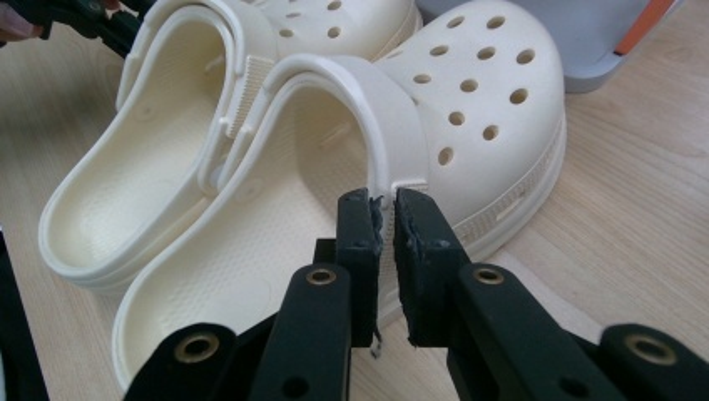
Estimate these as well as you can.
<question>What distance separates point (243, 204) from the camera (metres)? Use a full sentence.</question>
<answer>The z-distance from the camera to point (243, 204) is 0.188 meters.</answer>
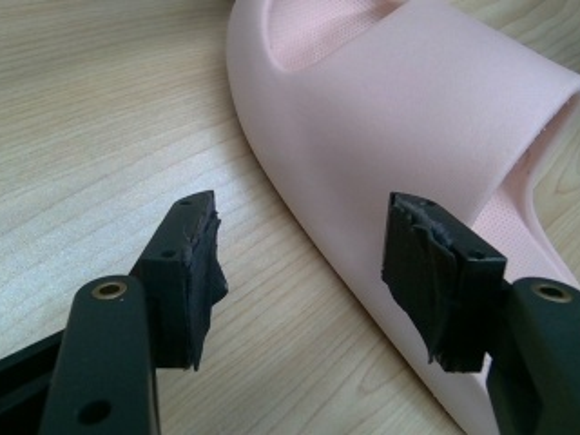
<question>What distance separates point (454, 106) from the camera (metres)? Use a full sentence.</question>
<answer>The z-distance from the camera to point (454, 106) is 0.131 meters.</answer>
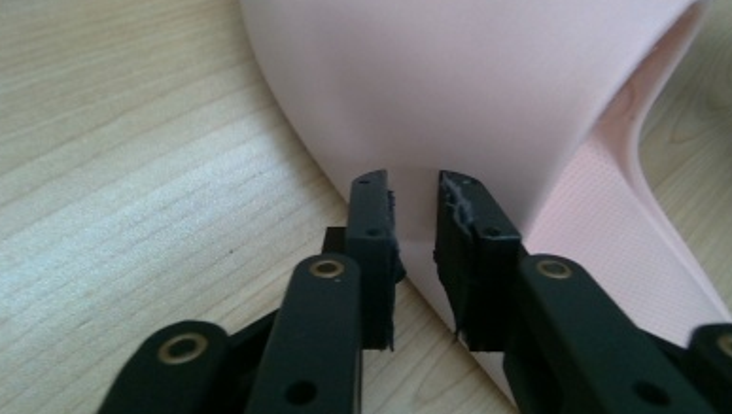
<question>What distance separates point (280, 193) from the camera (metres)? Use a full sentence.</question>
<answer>The z-distance from the camera to point (280, 193) is 0.135 meters.</answer>
